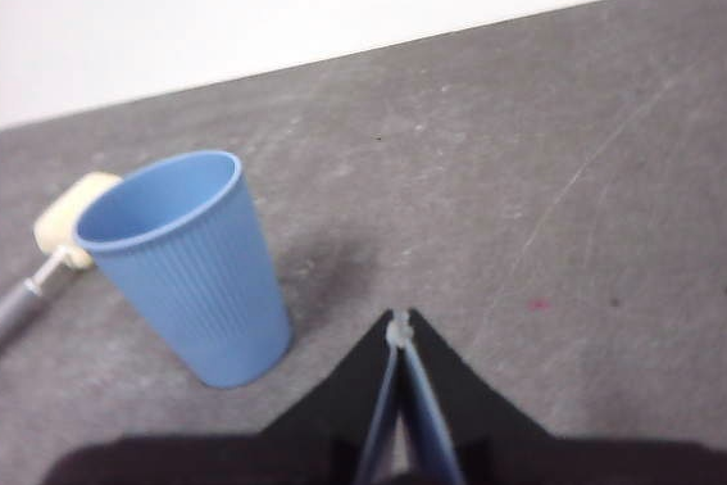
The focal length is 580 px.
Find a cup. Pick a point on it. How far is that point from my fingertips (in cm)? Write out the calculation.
Where the fingertips would meet: pixel (400, 324), depth: about 13.4 cm
Cup: pixel (192, 266), depth: about 26.1 cm
Forward = object depth - fingertip depth = 26.1 - 13.4 = 12.7 cm
Right of the fingertips: about -9.4 cm
Down from the fingertips: about -0.2 cm
Distance = sqrt(forward^2 + right^2 + down^2) = sqrt(12.7^2 + (-9.4)^2 + (-0.2)^2) = 15.8 cm
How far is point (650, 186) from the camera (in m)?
0.35
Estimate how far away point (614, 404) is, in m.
0.24
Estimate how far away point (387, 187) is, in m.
0.44
